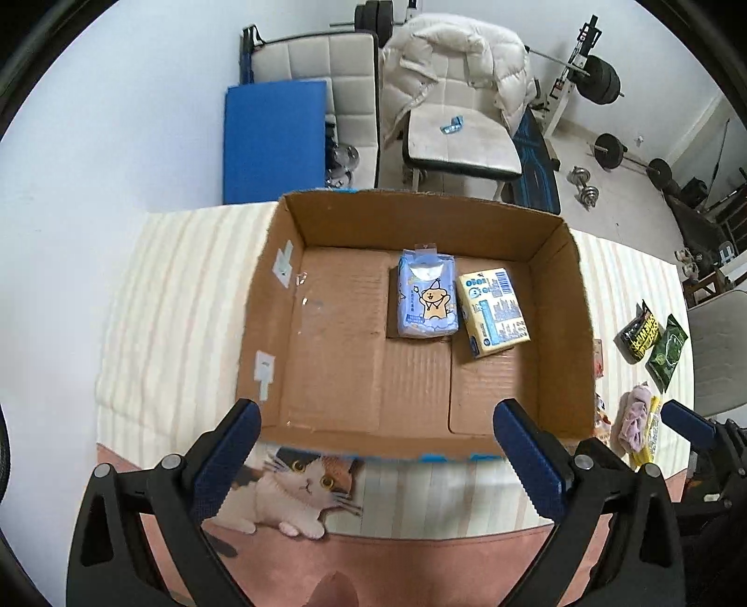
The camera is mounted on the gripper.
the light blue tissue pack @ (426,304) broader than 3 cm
yes

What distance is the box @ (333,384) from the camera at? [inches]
about 13 in

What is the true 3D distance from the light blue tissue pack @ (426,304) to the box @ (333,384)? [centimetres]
about 14 cm

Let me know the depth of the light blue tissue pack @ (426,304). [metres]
about 0.33 m

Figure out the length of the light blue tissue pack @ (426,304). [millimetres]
about 105 mm

